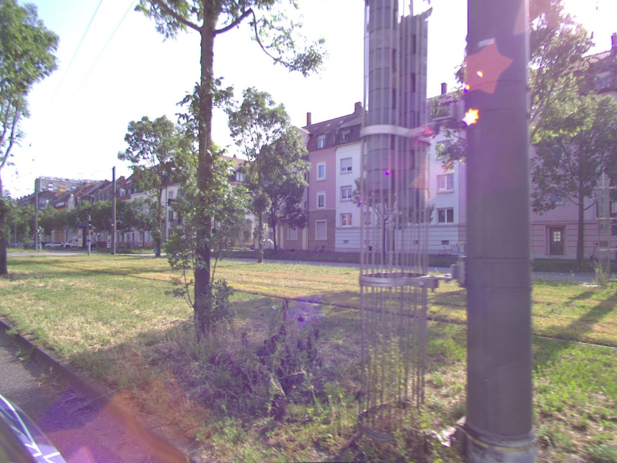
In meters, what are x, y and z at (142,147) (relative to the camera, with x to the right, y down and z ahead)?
(-12.63, -6.21, 30.07)

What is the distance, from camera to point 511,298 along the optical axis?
816 cm

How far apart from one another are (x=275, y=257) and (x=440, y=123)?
36.0 metres

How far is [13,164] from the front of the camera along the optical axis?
51.9ft

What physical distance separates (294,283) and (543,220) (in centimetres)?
2621

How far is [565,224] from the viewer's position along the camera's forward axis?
1119 inches

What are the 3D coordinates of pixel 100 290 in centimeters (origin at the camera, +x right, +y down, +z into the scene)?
(-526, 145, 1000)

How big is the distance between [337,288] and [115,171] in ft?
114

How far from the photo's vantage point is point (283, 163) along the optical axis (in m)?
21.1

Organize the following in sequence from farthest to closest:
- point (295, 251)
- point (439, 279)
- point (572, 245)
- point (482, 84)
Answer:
point (295, 251) → point (572, 245) → point (439, 279) → point (482, 84)

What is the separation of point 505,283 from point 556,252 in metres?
22.2

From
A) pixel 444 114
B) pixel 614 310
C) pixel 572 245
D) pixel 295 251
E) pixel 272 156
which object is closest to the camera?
pixel 444 114

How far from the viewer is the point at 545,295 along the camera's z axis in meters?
8.37

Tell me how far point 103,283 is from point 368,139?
1140 cm

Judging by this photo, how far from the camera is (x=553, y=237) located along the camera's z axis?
96.3 ft

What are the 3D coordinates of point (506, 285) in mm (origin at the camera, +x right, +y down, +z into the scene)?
(5728, 1515, 10839)

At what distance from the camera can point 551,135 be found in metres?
13.6

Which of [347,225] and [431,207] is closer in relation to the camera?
[431,207]

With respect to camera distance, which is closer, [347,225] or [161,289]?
[161,289]

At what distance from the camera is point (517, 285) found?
36.1 feet

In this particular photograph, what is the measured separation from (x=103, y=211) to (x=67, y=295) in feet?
212

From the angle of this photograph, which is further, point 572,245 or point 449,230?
point 449,230

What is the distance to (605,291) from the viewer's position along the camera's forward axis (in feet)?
29.9
